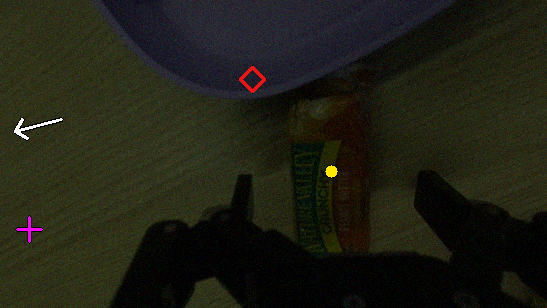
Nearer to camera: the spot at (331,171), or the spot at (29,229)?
the spot at (331,171)
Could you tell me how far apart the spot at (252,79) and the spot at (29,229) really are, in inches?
~7.8 in
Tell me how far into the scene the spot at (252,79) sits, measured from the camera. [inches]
~5.9 in
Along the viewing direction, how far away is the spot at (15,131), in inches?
~7.7 in
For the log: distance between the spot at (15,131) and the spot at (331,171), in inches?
~7.7 in
